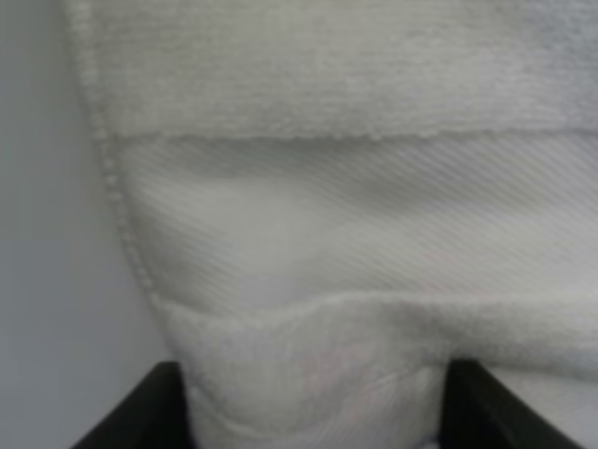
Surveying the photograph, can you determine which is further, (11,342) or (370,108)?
(11,342)

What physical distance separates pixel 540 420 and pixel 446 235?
31mm

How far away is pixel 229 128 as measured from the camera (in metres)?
0.09

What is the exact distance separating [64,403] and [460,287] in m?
0.07

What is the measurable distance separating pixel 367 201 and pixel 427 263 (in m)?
0.01

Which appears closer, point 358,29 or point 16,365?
point 358,29

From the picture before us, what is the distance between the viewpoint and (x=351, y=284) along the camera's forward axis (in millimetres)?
95

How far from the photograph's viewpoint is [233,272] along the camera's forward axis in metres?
0.09

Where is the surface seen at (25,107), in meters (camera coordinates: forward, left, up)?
(0.094, 0.045, 0.019)

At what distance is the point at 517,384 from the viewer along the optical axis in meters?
0.10

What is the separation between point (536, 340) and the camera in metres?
0.10

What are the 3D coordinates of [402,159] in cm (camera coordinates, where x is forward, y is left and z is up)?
(8.8, -1.6, 1.0)

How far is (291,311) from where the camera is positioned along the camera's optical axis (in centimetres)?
9.3

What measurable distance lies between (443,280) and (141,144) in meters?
0.05

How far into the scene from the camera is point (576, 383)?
10.0 cm

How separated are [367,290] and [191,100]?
0.04 meters

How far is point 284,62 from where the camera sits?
8.2 cm

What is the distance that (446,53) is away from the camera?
8.4 cm

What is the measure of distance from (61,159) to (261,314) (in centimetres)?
4.3

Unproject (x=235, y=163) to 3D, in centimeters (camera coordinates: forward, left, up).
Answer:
(8.7, 1.0, 0.9)
